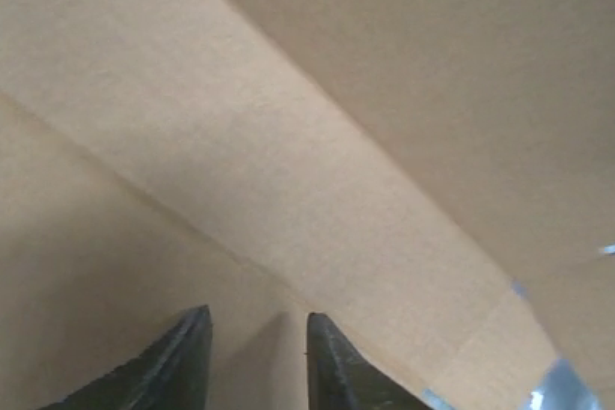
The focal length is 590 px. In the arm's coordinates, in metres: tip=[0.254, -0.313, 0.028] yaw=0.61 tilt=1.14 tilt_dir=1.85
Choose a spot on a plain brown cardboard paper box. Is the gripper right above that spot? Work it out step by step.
Plain brown cardboard paper box: pixel (259, 108)
Where the gripper would land: (233, 325)
Error right in the picture ≈ -0.002 m
Error up in the picture ≈ 0.056 m
Picture right, in the arm's axes = (cos(yaw), sin(yaw)) = (cos(0.61), sin(0.61)) = (0.820, 0.573)
Picture up, in the arm's axes = (-sin(yaw), cos(yaw)) = (-0.573, 0.820)
Move = error right × picture right + error up × picture up = -0.002 × (0.820, 0.573) + 0.056 × (-0.573, 0.820) = (-0.034, 0.045) m
New position = tip + move = (0.254, -0.313) + (-0.034, 0.045) = (0.220, -0.268) m
Distance to move = √((-0.034)² + 0.045²) = 0.056 m
Lined up (within 0.02 m)? 0.056 ≥ 0.02, so no
